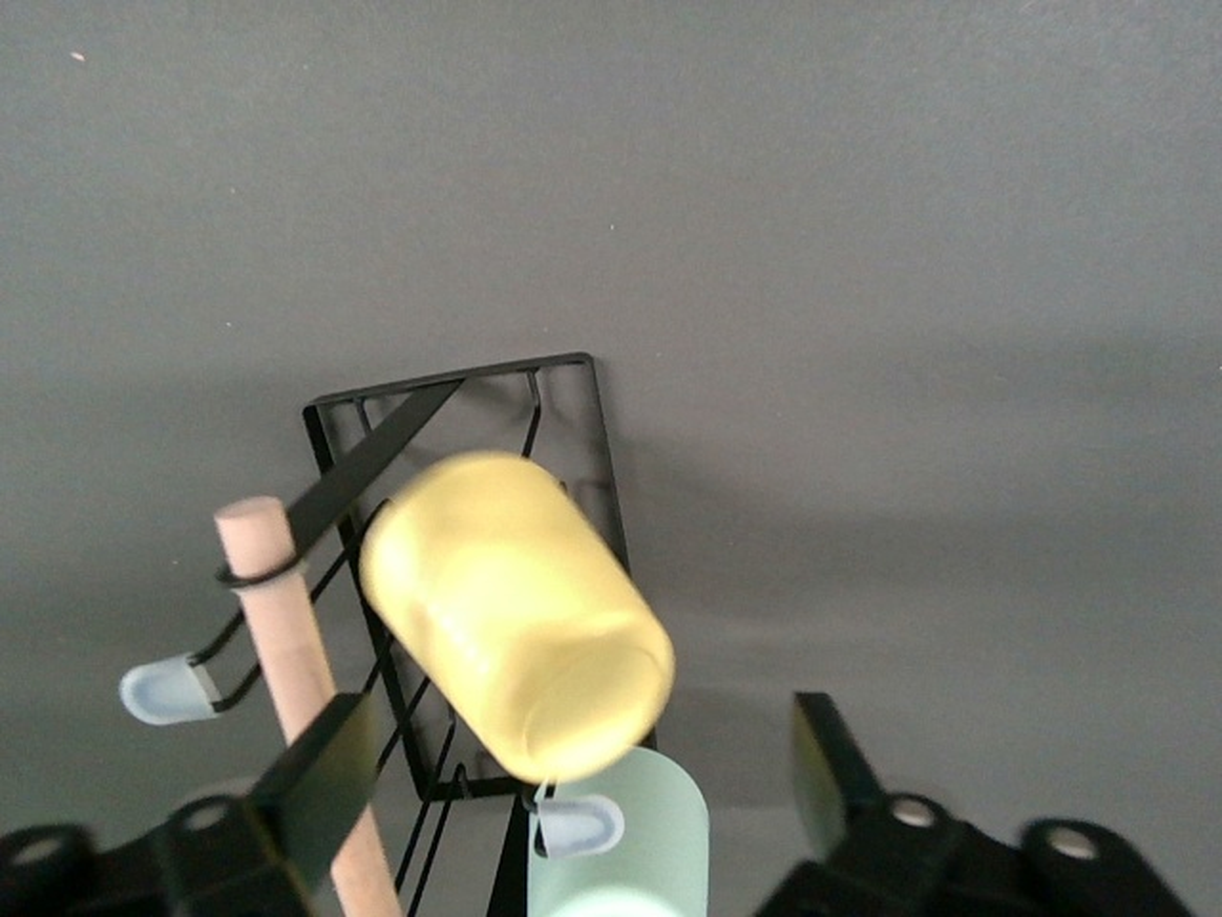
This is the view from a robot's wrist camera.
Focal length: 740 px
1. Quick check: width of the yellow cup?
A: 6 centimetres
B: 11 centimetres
A
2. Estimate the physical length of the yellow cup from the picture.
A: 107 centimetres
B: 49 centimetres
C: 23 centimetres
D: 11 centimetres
D
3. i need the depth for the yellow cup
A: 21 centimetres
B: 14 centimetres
A
